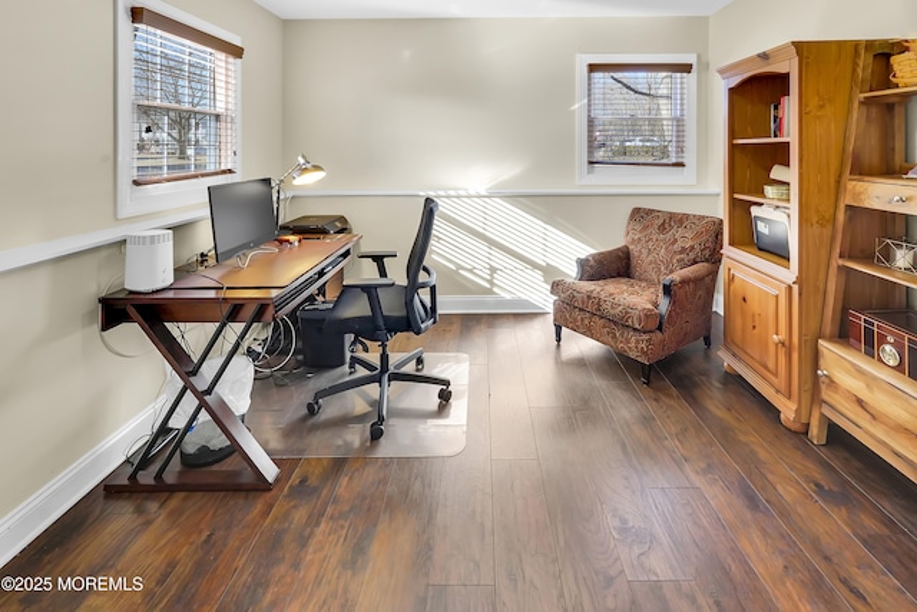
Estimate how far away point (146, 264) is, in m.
2.340
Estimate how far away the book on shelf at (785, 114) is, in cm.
294.3
